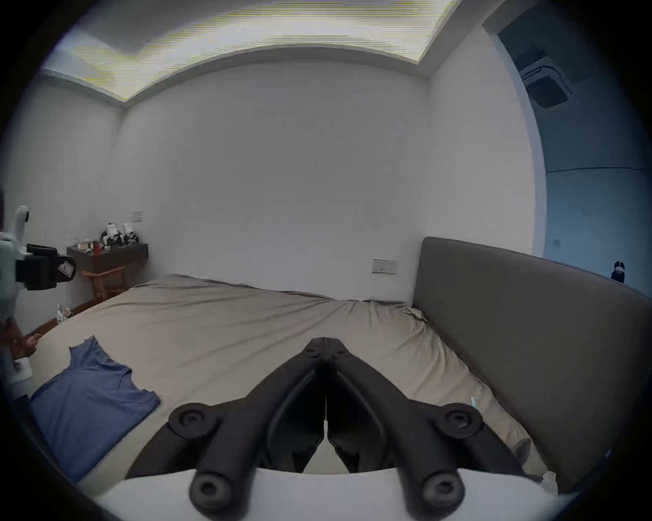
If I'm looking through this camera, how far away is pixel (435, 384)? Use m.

approx. 0.533 m

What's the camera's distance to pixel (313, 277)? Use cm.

approx. 130.7 cm

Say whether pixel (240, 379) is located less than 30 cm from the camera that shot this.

no

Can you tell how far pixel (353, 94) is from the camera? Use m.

approx. 1.050 m

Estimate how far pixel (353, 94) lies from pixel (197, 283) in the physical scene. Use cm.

approx. 178.9 cm

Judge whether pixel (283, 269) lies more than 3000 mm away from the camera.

no

